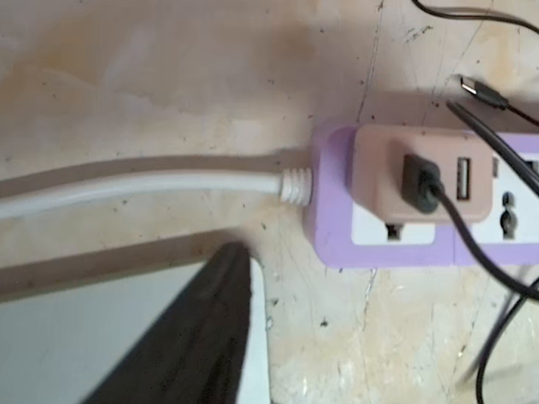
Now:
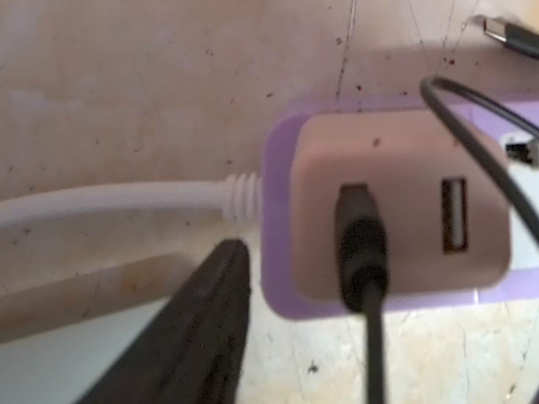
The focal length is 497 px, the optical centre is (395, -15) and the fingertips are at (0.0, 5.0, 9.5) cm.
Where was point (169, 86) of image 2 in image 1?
[240, 103]
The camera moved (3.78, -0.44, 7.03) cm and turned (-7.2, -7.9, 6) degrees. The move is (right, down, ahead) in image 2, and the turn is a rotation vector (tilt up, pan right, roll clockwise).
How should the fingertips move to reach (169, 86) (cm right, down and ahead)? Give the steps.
Match in image 1: (240, 103)
Lens distortion: small
With the camera's turn undone = (240, 103) rotated by (7.2, 7.9, -6) degrees = (324, 47)
Disparity in x = 324 - 169 = 155 px
Pixels from centre = 324 - 395 = -71 px
Depth = (focal length * move right - pixels from centre * move ahead) / disparity = (497 * 3.78 - (-71) * 7.03) / 155 = (1878.66 - (-499.13)) / 155 = 2377.79 / 155 = 15.3 cm
Right of the camera ≈ -7.0 cm
Down from the camera ≈ 2.9 cm
From the fingertips = (right, down, depth) - fingertips = (-7.0, 2.9, 15.3) - (0.0, 5.0, 9.5) = (-7.0, -2.1, 5.8) cm
Would the fingertips close on that exact spot? no
